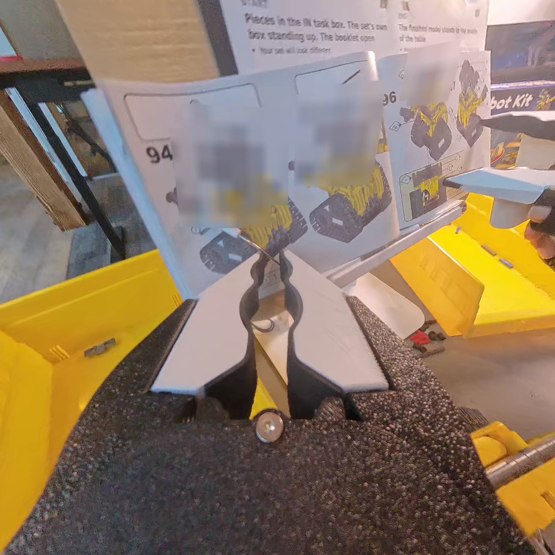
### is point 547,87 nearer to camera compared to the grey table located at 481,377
No

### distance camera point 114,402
Roughly 60 millimetres

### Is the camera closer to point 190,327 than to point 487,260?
Yes

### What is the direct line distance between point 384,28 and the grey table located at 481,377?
Roughly 354 millimetres

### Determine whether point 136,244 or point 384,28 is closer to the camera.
Point 384,28

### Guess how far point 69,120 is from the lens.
Roughly 2846 millimetres

